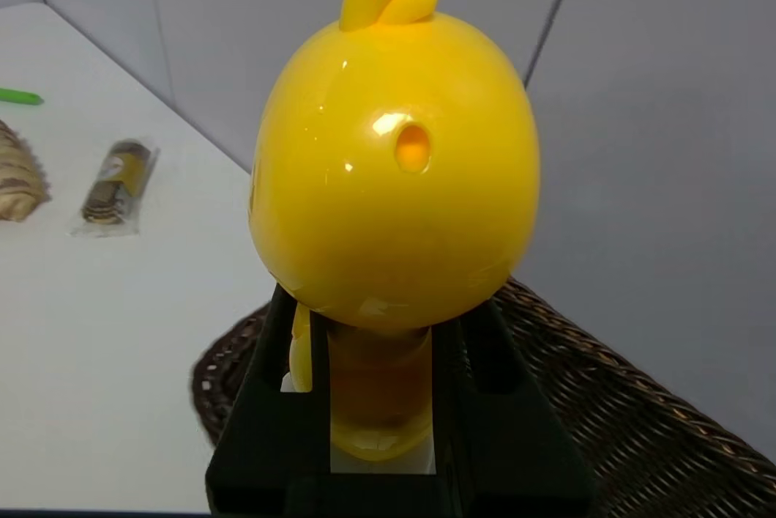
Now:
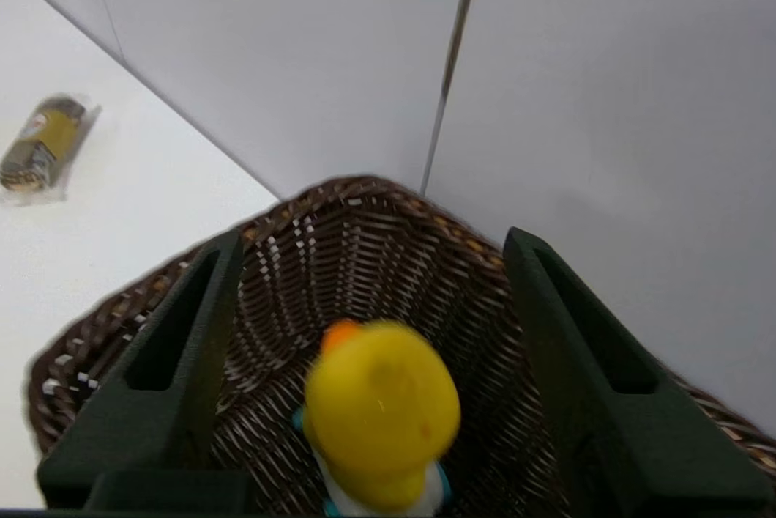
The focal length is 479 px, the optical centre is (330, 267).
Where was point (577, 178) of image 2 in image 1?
[584, 238]
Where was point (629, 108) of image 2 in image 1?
[624, 193]
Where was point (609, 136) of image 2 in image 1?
[609, 211]
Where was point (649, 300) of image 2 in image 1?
[638, 330]
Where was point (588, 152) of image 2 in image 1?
[593, 220]
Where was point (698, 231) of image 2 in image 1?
[673, 282]
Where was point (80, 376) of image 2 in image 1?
[226, 381]
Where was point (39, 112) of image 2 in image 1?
[114, 155]
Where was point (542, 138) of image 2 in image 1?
[559, 207]
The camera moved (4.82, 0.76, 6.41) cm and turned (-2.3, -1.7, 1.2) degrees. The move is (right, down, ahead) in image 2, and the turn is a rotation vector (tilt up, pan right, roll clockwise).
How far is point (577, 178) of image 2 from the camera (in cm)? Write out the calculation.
Same point in image 1: (584, 238)
Lens distortion: small
With the camera's turn undone = (584, 238) rotated by (2.3, 1.7, -1.2) degrees = (603, 212)
Shift in y = 212 - 178 = 34 px
Pixels from centre = 212 - 267 = -55 px
Depth = (focal length * move down - pixels from centre * move ahead) / shift = (479 * 0.76 - (-55) * 6.41) / 34 = (364.04 - (-352.55)) / 34 = 716.59 / 34 = 21.1 cm
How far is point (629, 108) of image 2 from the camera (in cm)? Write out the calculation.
Same point in image 1: (624, 193)
Lens distortion: small
With the camera's turn undone = (624, 193) rotated by (2.3, 1.7, -1.2) degrees = (644, 165)
Shift in y = 165 - 108 = 57 px
Pixels from centre = 165 - 267 = -102 px
Depth = (focal length * move down - pixels from centre * move ahead) / shift = (479 * 0.76 - (-102) * 6.41) / 57 = (364.04 - (-653.82)) / 57 = 1017.86 / 57 = 17.9 cm
